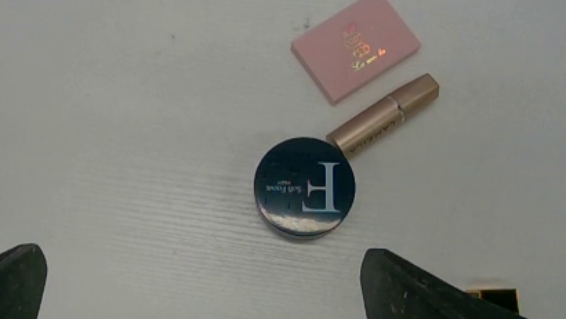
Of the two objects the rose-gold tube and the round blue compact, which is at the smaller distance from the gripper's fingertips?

the round blue compact

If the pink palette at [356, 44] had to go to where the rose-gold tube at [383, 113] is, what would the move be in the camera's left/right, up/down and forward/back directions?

right: 1.2 centimeters / down: 5.0 centimeters / back: 2.0 centimeters

